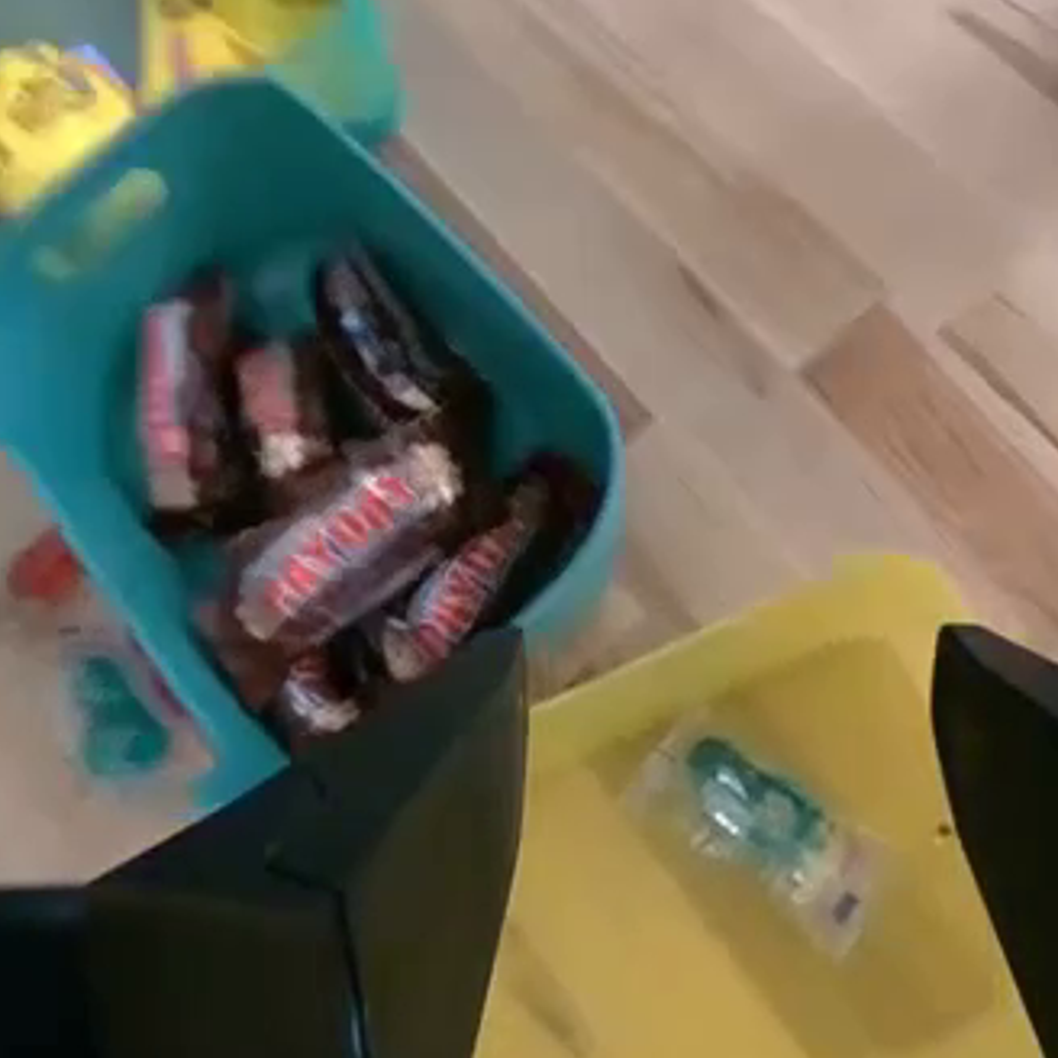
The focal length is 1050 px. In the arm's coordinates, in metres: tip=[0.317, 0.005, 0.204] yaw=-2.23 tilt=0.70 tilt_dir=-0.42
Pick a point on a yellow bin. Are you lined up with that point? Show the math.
Yellow bin: pixel (666, 972)
Going straight down, the gripper lands at: (823, 777)
Error right in the picture ≈ -0.047 m
Error up in the picture ≈ -0.055 m
Picture right, in the arm's axes = (cos(yaw), sin(yaw)) = (cos(-2.23), sin(-2.23)) = (-0.612, -0.790)
Picture up, in the arm's axes = (-sin(yaw), cos(yaw)) = (0.790, -0.612)
Move = error right × picture right + error up × picture up = -0.047 × (-0.612, -0.790) + (-0.055) × (0.790, -0.612) = (-0.015, 0.071) m
Goal = tip + move = (0.317, 0.005) + (-0.015, 0.071) = (0.302, 0.076) m
Distance to move = √((-0.015)² + 0.071²) = 0.073 m
Lined up (within 0.02 m)? 0.073 ≥ 0.02, so no
